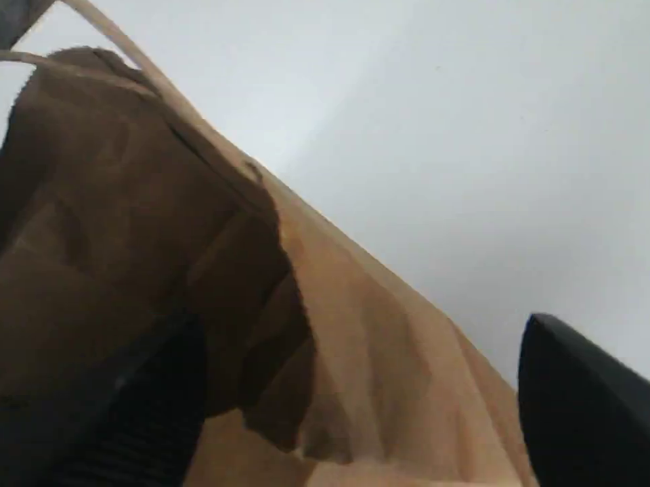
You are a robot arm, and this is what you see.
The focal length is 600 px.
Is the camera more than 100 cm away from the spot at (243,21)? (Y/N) N.
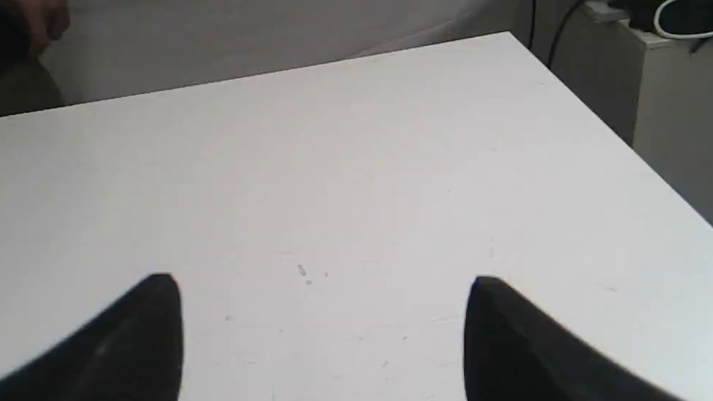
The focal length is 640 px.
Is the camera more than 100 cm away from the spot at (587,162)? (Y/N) N.
